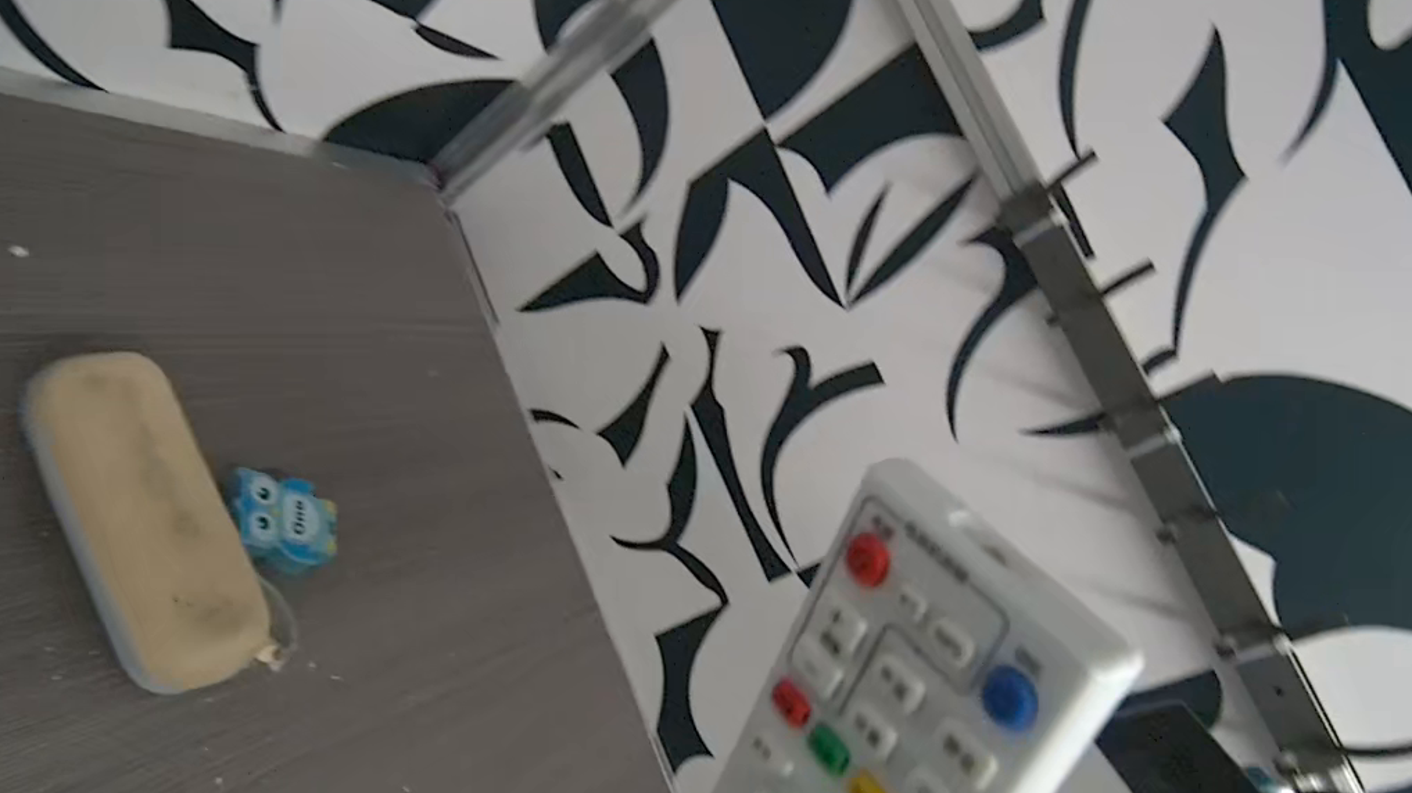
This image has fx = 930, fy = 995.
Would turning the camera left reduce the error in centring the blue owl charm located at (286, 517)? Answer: Yes
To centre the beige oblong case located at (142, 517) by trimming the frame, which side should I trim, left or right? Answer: Right
